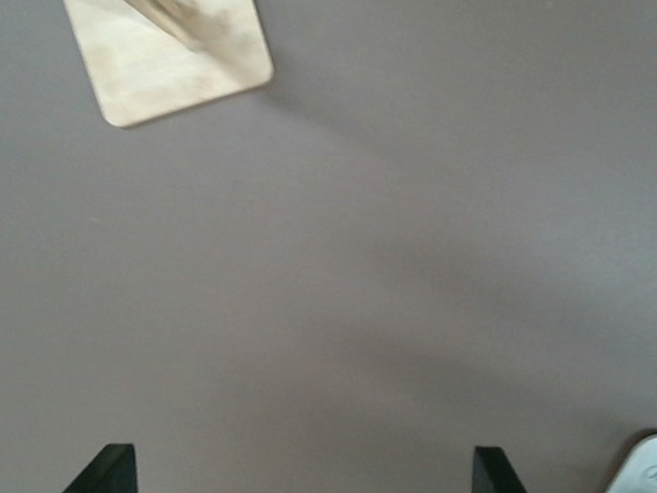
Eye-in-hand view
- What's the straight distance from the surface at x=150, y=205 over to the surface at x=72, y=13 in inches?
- About 7.2 inches.
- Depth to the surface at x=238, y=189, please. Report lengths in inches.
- About 21.5 inches.
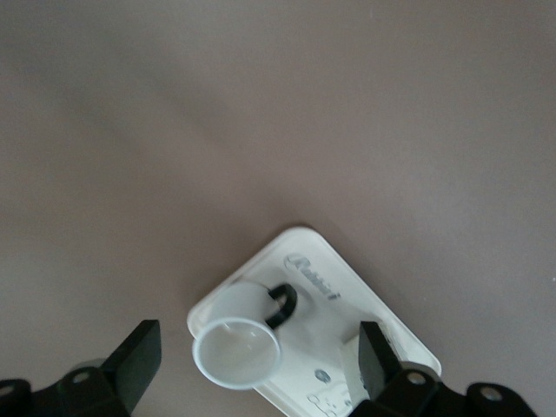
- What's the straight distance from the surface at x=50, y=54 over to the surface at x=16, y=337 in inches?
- About 15.0 inches.
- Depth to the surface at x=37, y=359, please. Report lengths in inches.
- About 18.8 inches.
